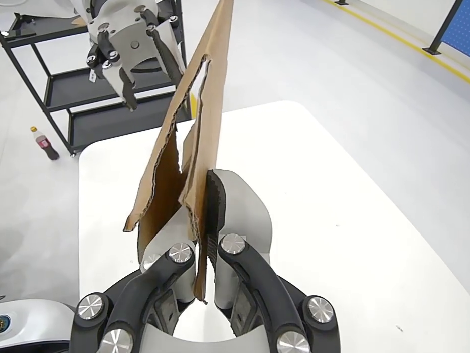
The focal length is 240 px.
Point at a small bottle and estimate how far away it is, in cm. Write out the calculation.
Location: (45, 142)
Opposite edges: (32, 126), (55, 159)
Size in the image = sqrt((55 - 32)^2 + (159 - 126)^2) = 40 px
Actual size ≈ 23.0 cm
Distance from the camera = focal length * actual size / size in the image = 240 * 23.0 / 40 = 138.0 cm
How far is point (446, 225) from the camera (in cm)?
115.5
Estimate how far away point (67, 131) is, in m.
1.615
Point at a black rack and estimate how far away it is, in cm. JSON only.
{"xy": [45, 28], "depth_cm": 95.7}
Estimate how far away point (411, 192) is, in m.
1.282
